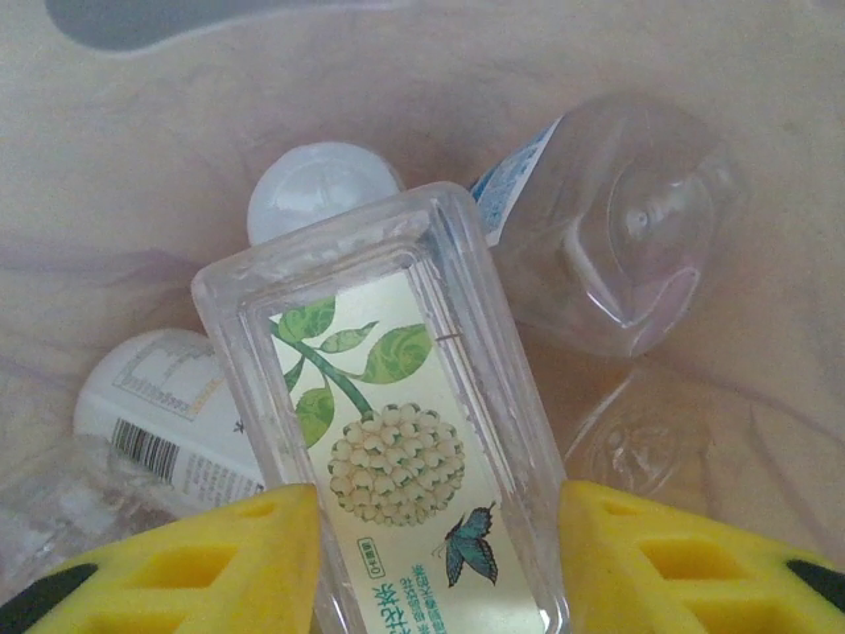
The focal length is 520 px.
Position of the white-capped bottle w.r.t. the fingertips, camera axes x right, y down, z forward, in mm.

(-34, -77, 71)

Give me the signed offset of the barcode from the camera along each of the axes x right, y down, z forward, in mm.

(-95, 45, 172)

